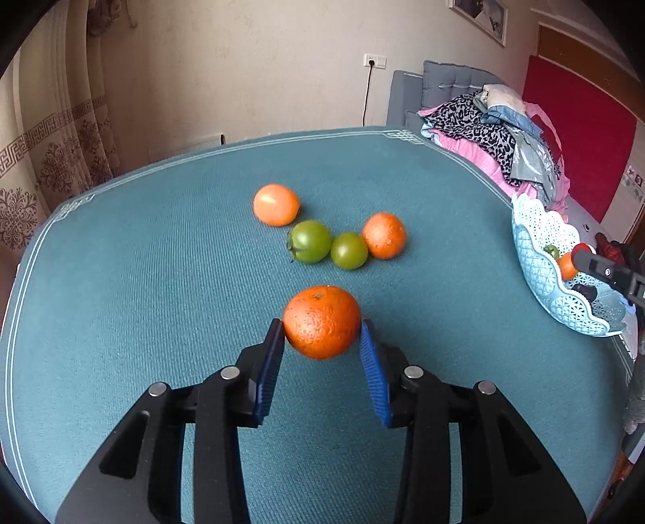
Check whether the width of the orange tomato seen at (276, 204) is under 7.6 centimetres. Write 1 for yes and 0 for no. 1
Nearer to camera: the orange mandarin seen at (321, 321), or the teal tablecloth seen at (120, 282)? The orange mandarin.
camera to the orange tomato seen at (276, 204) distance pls Around 20.9 centimetres.
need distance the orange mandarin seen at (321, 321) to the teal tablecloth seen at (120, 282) Around 18.5 centimetres.
